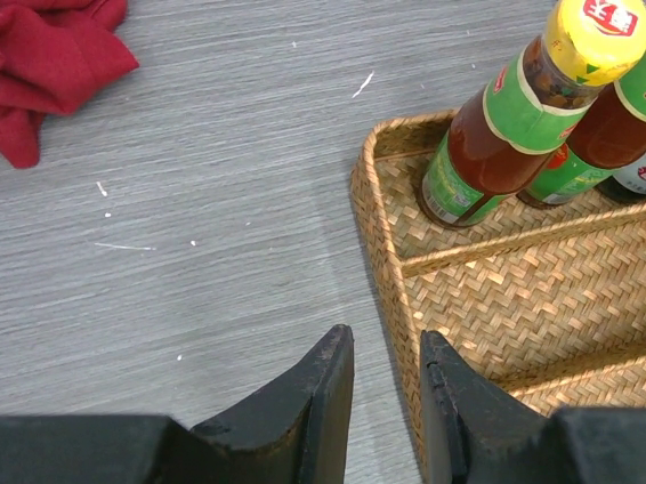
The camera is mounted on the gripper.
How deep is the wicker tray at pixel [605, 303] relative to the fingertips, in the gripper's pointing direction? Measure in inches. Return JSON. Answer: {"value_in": 5.0}
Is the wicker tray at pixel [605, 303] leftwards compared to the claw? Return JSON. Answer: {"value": false}
